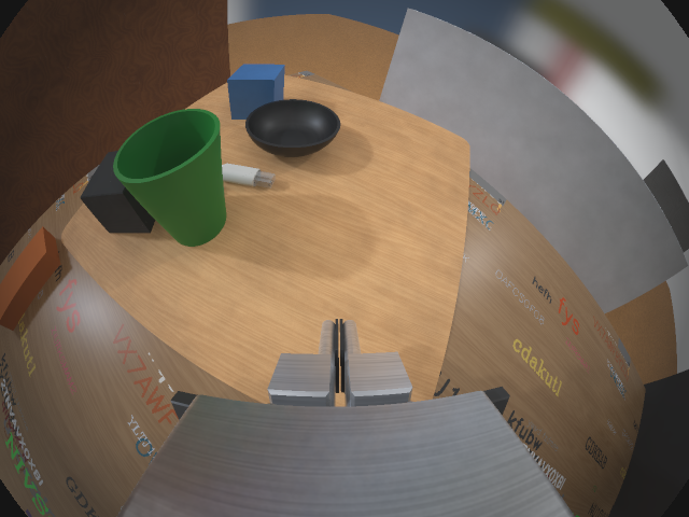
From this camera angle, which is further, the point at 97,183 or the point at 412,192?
the point at 412,192

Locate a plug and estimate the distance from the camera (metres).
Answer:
(247, 176), 0.195 metres

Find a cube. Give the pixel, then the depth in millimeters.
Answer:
(114, 201), 128 millimeters

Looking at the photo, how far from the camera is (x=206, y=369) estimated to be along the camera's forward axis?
0.435 feet

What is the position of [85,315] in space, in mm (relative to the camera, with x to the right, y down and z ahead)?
(-208, 45, 125)

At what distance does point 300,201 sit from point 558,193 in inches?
21.81

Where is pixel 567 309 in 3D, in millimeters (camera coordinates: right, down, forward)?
(256, 59, 208)

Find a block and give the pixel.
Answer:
(254, 87)

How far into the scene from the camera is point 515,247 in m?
0.232

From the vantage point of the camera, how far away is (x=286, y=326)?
15.6 cm

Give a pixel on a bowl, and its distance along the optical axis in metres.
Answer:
[292, 127], 0.248 metres

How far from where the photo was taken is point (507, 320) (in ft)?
0.617

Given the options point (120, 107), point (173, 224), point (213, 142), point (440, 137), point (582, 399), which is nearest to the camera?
point (213, 142)

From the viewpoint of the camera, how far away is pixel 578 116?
281mm

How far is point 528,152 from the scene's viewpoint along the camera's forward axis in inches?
16.26

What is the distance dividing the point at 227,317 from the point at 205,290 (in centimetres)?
2.6

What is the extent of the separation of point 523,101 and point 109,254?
670mm

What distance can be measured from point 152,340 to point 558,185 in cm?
68.6

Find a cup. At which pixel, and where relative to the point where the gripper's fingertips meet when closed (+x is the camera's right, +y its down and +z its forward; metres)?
(184, 186), offset (-0.083, -0.078, -0.009)

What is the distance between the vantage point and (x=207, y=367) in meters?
0.134

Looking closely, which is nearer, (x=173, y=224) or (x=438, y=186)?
(x=173, y=224)

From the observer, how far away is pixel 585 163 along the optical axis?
32.2cm
